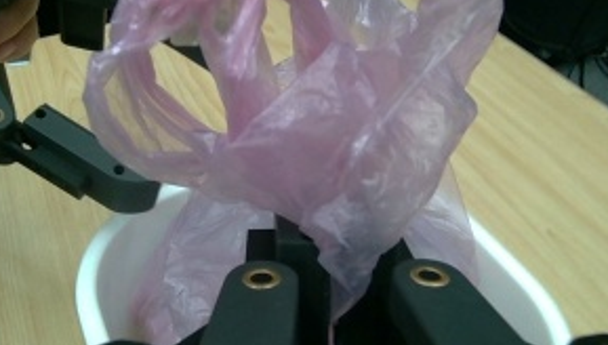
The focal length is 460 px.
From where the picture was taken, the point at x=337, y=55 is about 4 in away.
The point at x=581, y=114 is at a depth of 18 in.
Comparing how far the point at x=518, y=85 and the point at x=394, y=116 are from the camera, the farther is the point at x=518, y=85.
